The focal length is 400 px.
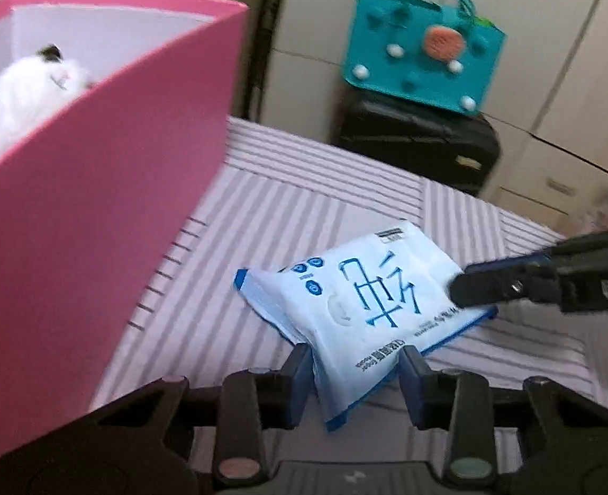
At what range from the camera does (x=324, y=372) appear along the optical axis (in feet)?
0.481

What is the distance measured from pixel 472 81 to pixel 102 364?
776 mm

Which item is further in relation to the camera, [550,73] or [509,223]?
[550,73]

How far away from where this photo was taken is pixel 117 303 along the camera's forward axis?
0.490 feet

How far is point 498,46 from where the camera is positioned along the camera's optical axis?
0.624m

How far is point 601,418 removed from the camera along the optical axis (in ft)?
0.200

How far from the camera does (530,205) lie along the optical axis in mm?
1031

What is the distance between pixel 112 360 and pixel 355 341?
0.104 metres

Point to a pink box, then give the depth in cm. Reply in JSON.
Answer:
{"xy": [84, 231], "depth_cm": 11.1}

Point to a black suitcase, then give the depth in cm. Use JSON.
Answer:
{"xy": [417, 141], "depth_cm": 73.9}

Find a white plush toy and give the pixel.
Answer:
(15, 98)

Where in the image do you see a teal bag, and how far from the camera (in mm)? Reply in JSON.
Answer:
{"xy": [423, 56], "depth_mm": 671}

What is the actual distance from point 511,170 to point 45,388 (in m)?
1.119

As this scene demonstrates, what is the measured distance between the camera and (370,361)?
0.510ft

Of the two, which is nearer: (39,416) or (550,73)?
(39,416)

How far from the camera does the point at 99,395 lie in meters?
0.137

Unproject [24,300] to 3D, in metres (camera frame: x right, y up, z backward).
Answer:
(-0.075, -0.013, -0.085)

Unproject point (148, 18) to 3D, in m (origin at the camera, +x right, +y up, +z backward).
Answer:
(-0.096, 0.135, -0.193)

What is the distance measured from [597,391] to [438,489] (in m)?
0.210

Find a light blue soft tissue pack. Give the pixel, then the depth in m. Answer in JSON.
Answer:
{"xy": [364, 305], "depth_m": 0.171}

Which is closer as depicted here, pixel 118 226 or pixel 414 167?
pixel 118 226

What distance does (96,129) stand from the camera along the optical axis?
100 millimetres
